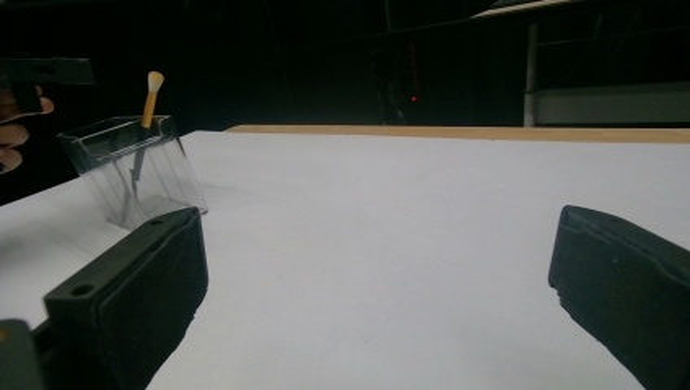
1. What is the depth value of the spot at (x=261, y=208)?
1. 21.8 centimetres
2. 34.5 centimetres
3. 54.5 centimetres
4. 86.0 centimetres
2
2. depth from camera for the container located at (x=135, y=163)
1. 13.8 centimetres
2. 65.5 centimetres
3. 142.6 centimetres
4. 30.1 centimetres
4
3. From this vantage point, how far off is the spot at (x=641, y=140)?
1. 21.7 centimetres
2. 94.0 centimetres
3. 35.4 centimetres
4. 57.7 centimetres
3
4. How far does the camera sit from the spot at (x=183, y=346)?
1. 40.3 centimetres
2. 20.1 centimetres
2
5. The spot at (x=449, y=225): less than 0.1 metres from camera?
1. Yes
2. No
2
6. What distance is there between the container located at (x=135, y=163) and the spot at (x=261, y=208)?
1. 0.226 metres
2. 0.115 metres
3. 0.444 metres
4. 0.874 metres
2
